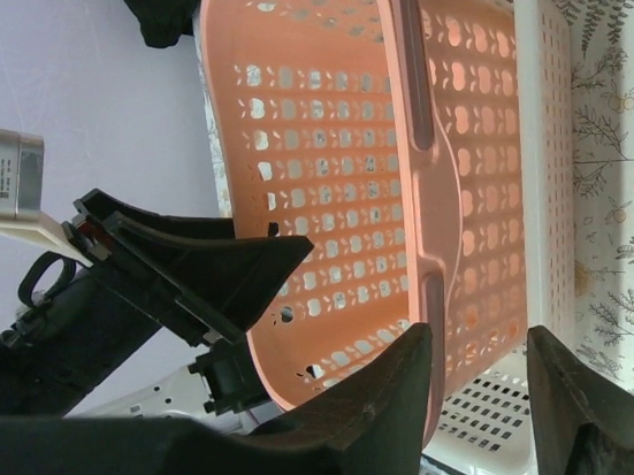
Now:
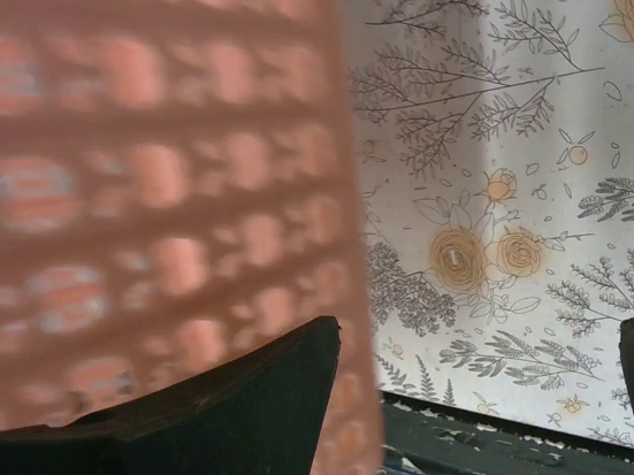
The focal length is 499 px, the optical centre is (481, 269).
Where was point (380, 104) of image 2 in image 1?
hidden
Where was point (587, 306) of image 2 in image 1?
[616, 323]
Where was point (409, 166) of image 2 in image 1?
hidden
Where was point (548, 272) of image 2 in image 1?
[591, 295]
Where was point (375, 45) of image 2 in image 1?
hidden
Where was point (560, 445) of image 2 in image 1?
hidden
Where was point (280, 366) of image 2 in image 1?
on the gripper
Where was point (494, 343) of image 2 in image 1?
hidden
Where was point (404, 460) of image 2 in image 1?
hidden
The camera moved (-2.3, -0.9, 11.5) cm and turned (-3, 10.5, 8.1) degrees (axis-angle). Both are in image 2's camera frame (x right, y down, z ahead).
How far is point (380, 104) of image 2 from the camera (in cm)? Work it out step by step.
In image 1: hidden, so can't triangulate
Estimated depth ≈ 29.1 cm
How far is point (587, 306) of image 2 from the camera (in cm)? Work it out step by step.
In image 1: (616, 323)
Lens distortion: small
Corrected for the turn = (616, 323) rotated by (3, -10.5, -8.1) degrees = (526, 283)
Shift in x = 526 - 587 = -61 px
Pixels from centre = 526 - 481 = 45 px
Depth = (focal length × move right - pixels from centre × move ahead) / shift = (499 × (-2.3) - 45 × 11.5) / (-61) = (-1147.7 - 517.5) / (-61) = -1665.2 / (-61) = 27.3 cm
